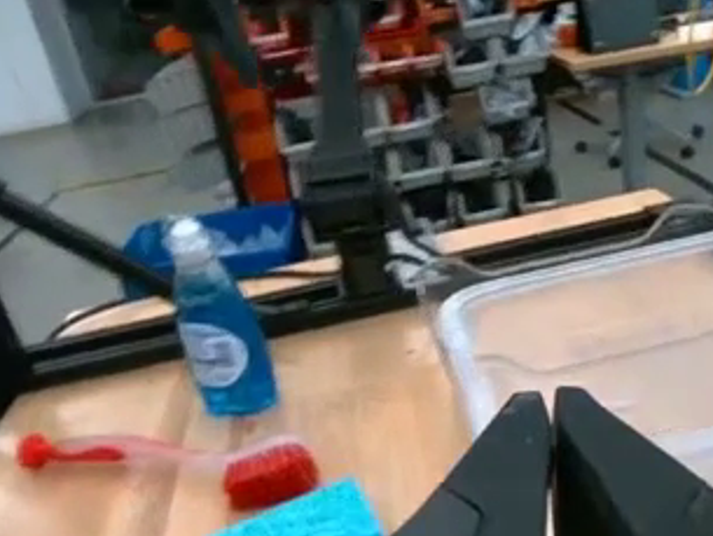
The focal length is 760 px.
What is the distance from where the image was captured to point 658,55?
6.981 ft

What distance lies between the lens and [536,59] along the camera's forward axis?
7.092ft

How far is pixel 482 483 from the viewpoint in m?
0.073

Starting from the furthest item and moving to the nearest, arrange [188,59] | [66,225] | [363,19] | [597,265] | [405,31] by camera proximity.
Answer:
[188,59]
[405,31]
[66,225]
[363,19]
[597,265]

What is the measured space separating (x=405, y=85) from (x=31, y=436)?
1784 millimetres

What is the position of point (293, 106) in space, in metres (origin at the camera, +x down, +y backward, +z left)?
(-0.492, -2.375, 0.183)

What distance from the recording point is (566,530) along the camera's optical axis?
0.282ft

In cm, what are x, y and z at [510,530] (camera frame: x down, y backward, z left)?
(2.3, -6.3, -1.3)

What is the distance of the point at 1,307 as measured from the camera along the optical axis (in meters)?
0.759

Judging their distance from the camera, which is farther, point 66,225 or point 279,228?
point 279,228

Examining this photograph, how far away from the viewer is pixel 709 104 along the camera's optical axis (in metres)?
3.956

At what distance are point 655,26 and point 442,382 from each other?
1921 mm

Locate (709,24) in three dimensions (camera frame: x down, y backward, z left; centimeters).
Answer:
(-74.2, -218.0, -107.2)

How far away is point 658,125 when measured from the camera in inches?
146.07

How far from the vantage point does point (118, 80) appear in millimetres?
5350

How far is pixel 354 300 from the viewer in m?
0.780

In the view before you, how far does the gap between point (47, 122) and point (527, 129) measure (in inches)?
160.06

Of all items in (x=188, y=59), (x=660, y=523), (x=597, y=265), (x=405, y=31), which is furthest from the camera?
(x=188, y=59)

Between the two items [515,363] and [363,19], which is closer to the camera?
[515,363]

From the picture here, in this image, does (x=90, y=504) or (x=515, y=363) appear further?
(x=90, y=504)

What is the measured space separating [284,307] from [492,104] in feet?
5.310

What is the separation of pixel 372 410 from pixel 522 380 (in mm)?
190

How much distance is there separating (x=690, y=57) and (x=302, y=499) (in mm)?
2084
